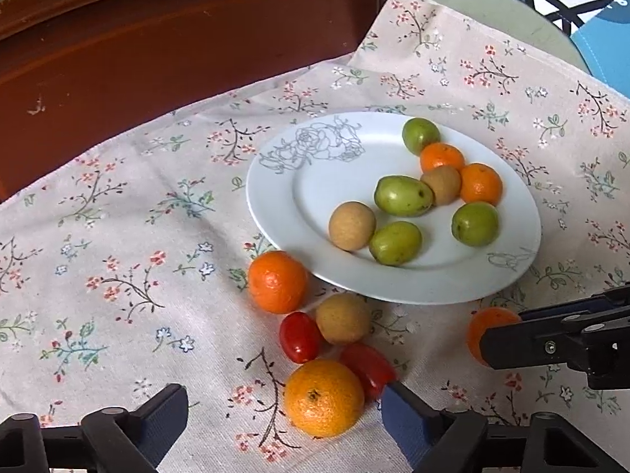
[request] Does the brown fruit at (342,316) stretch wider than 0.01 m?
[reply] Yep
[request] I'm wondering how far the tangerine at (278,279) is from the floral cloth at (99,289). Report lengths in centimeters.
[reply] 11.7 cm
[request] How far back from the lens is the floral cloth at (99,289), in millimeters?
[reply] 239 mm
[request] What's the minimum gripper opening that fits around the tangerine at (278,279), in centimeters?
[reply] 3.1 cm
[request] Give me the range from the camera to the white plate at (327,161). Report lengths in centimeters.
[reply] 30.4 cm
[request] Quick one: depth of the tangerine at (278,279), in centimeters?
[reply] 20.7 cm
